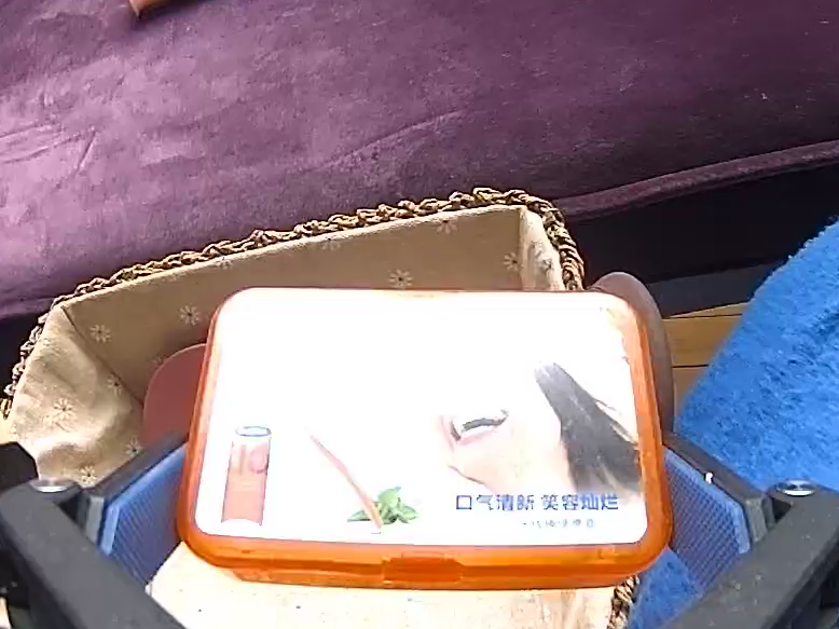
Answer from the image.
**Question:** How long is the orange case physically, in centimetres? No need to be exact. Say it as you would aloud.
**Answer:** Seven centimetres.

